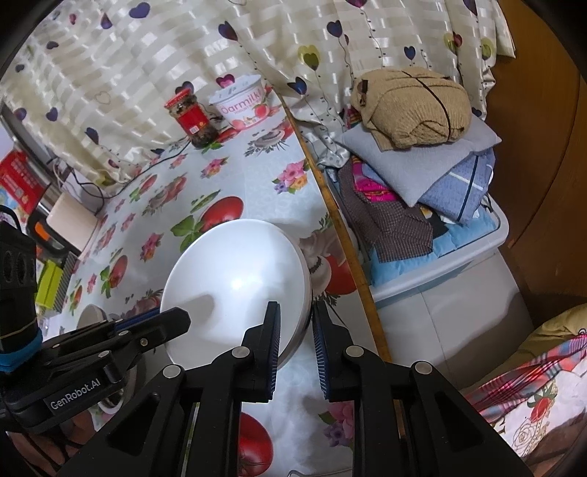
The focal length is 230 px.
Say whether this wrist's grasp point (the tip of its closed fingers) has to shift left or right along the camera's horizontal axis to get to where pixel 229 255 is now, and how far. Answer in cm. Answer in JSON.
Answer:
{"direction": "left", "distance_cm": 5.0}

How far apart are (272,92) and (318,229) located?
41.8cm

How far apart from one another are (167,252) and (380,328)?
27.7 cm

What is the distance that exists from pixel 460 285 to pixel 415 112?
721 millimetres

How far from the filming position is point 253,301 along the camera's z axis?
17.3cm

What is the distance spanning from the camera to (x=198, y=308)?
164 millimetres

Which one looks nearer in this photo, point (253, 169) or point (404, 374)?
point (404, 374)

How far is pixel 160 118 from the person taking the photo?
452 mm

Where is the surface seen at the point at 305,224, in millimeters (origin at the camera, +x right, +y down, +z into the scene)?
(12, -24, 217)

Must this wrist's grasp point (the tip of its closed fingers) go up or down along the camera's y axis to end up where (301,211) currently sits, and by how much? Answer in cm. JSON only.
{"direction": "up", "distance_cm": 7.5}

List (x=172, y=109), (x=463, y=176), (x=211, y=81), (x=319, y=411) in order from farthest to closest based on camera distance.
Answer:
(x=211, y=81)
(x=463, y=176)
(x=172, y=109)
(x=319, y=411)

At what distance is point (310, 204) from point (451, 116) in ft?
1.231

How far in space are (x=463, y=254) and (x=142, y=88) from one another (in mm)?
908

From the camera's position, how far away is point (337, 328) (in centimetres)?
9.6

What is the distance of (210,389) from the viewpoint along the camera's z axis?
5.8 centimetres

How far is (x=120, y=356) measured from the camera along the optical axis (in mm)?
80

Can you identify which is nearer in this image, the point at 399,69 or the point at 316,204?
the point at 316,204

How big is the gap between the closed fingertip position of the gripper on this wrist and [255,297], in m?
0.054

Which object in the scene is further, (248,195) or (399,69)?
(399,69)

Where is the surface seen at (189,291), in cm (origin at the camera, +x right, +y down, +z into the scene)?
(-8.1, 3.3, 16.2)

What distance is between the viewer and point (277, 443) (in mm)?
125

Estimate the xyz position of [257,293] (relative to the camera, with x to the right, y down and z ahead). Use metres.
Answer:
(-0.028, 0.035, 0.173)

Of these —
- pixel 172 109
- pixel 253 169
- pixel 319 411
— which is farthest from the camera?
pixel 172 109

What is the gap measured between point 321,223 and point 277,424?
0.582 ft

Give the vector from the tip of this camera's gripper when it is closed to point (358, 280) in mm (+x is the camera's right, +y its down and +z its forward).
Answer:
(49, -13, 38)

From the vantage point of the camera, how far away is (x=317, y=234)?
0.205 meters

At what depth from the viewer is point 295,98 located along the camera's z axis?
1.446 ft
